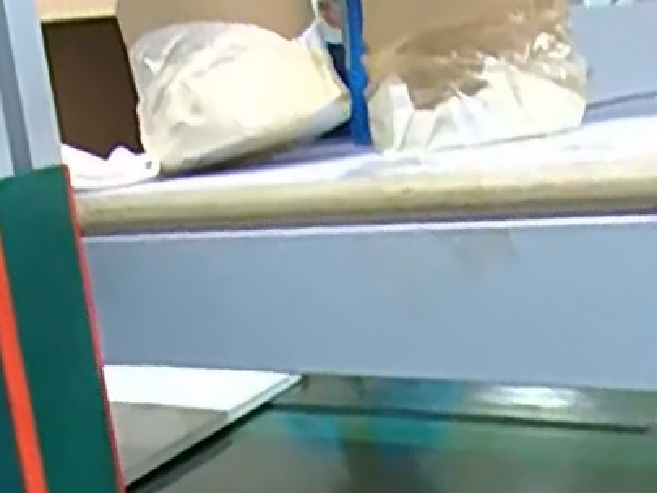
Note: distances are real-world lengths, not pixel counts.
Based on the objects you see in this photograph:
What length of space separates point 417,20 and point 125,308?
0.158 m

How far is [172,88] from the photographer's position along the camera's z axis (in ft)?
1.414

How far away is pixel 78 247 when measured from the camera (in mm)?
408

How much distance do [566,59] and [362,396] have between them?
4.410ft

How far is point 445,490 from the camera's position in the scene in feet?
6.313

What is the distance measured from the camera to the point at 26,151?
0.395 metres

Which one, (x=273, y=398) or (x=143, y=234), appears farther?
(x=273, y=398)

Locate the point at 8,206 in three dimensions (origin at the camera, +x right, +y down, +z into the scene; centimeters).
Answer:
(-11.3, -1.4, 38.5)

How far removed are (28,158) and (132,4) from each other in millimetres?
86

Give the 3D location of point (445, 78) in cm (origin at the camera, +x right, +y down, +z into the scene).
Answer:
(4.4, -6.4, 42.0)

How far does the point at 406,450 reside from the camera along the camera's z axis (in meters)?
1.838

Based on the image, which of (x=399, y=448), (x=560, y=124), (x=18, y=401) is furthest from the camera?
(x=399, y=448)

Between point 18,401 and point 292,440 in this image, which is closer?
point 18,401

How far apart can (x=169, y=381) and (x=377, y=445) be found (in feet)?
1.969

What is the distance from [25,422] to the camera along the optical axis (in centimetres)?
39.3

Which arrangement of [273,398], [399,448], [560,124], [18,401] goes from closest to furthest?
[18,401] < [560,124] < [273,398] < [399,448]

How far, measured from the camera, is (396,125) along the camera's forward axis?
43.6 centimetres

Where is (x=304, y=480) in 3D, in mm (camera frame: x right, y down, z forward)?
(-40, 382, 1792)

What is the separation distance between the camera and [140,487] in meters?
1.315

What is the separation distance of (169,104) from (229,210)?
8.1cm

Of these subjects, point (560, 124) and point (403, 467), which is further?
point (403, 467)

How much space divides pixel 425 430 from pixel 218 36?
4.781ft

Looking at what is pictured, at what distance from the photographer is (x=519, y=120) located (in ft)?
1.381
